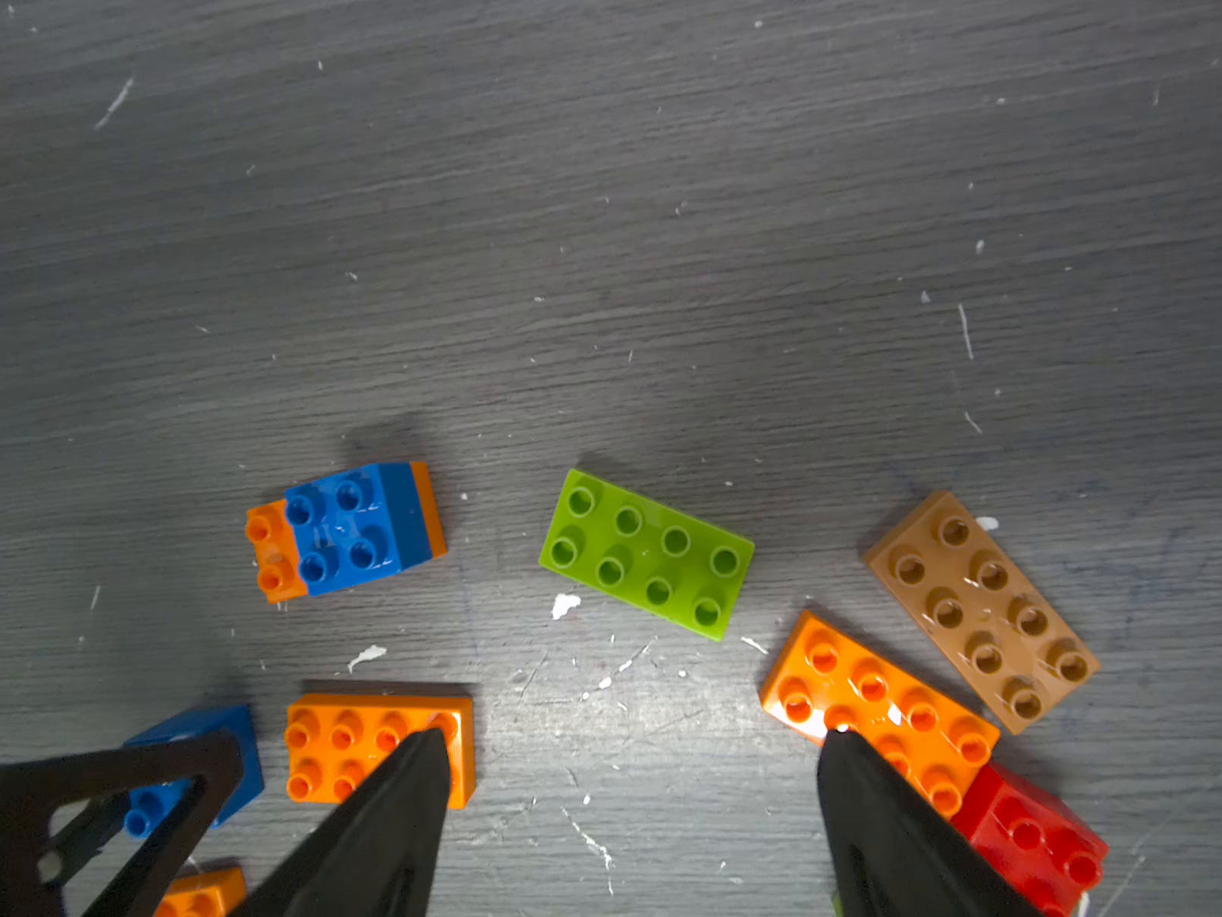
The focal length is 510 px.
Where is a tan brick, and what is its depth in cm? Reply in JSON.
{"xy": [984, 612], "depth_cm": 15.0}
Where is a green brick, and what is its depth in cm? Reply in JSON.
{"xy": [645, 552], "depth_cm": 16.1}
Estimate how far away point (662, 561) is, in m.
0.16
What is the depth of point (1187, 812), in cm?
15.3
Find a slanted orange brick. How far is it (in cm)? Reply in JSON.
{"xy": [878, 706], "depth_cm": 15.4}
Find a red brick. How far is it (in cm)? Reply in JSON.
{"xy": [1032, 834], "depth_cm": 14.0}
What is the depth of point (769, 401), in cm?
16.5
